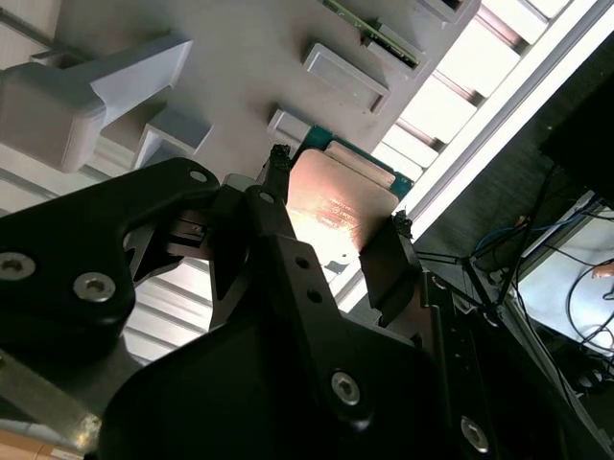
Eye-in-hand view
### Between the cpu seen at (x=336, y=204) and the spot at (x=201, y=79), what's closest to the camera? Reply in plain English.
The nearer one is the cpu seen at (x=336, y=204).

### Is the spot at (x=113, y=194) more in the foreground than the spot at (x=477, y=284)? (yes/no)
yes

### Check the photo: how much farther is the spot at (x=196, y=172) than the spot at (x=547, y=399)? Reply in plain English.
Around 2.1 cm, I think.

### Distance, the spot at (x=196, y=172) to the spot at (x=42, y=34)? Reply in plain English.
Approximately 22.5 cm.

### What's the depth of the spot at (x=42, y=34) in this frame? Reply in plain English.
Roughly 24.5 cm.

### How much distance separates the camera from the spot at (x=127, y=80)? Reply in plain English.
Somewhere near 17.1 cm.

